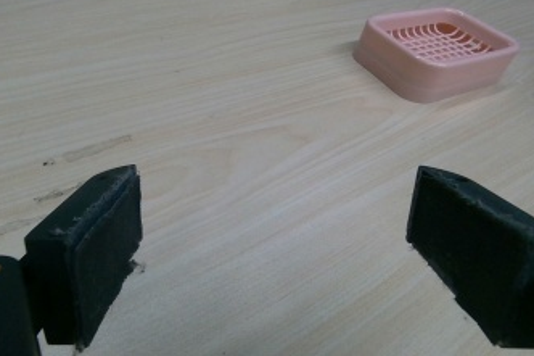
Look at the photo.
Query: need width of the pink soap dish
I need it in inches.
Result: 5.2
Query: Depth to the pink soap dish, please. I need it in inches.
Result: 10.3
